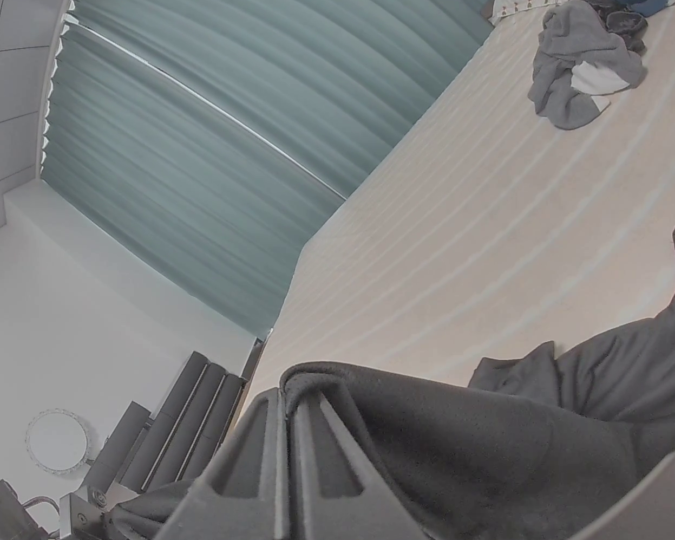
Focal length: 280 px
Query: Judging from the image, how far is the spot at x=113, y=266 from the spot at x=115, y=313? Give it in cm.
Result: Approx. 42.8 cm.
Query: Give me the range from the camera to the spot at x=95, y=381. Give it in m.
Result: Approx. 1.631 m.
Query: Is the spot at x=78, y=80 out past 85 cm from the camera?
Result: Yes.
